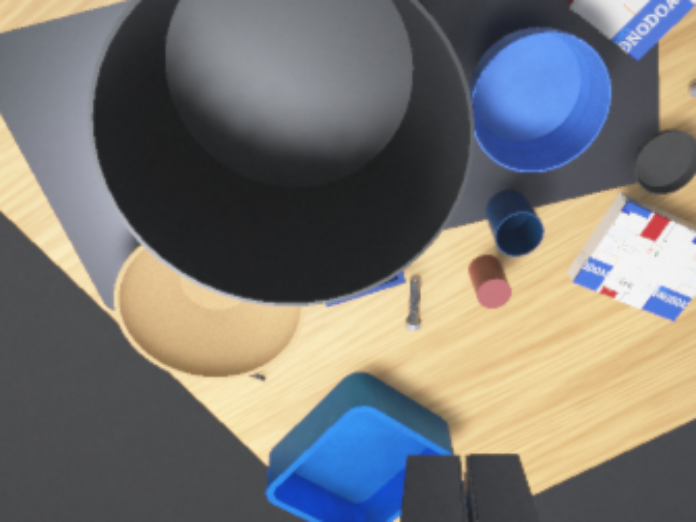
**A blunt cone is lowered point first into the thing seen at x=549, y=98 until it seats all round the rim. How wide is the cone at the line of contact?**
0.101 meters

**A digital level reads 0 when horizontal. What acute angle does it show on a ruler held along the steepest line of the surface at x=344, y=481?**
0°

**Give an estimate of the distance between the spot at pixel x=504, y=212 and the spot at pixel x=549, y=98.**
0.095 meters

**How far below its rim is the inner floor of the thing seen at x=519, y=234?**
0.040 meters

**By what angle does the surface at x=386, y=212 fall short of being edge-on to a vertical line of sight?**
6°

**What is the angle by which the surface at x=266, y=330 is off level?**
44°

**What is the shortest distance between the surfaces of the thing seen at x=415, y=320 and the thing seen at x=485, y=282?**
0.043 meters

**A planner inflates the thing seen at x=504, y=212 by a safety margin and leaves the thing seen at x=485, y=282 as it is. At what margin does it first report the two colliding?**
0.026 meters

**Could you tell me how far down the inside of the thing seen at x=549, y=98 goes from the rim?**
0.042 meters

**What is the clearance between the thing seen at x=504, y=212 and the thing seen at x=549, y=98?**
0.035 meters

